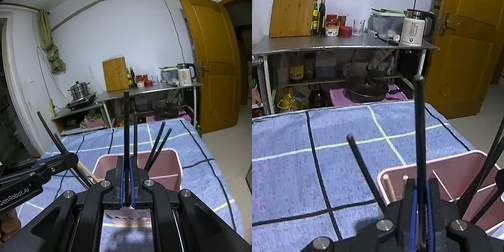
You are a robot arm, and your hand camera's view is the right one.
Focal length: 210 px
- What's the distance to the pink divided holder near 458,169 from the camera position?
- I'd say 24.5 cm.
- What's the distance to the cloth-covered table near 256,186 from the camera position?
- I'd say 32.5 cm.
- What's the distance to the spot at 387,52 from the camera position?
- I'd say 144.7 cm.
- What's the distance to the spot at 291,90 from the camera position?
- I'd say 145.7 cm.
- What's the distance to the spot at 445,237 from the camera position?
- I'd say 6.7 cm.
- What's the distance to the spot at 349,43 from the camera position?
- I'd say 115.4 cm.
